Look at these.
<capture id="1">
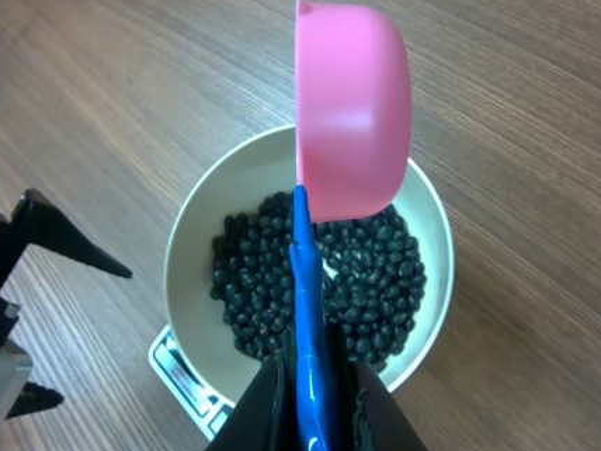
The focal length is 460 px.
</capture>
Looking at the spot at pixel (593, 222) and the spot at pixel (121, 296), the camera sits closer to the spot at pixel (593, 222).
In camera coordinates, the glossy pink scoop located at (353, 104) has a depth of 128mm.
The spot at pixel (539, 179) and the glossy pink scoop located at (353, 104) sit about 244mm from each other.
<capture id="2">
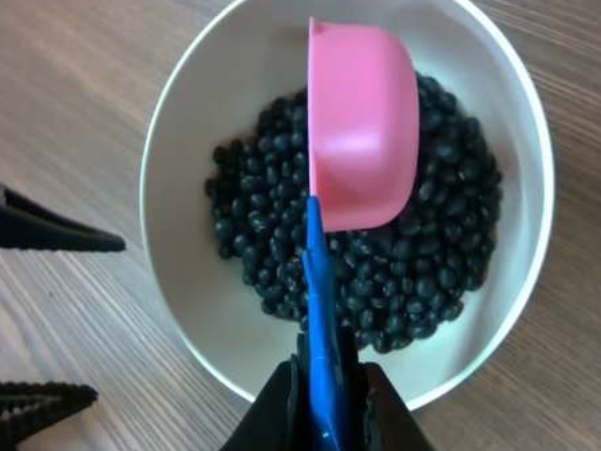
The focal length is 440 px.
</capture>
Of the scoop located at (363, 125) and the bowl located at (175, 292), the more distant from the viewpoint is the bowl.
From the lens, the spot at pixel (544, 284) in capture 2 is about 208mm away.
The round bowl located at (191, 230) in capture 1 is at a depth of 294mm.
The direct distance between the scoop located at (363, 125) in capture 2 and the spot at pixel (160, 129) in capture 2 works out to 112mm.
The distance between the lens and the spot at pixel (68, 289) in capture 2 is 404mm.
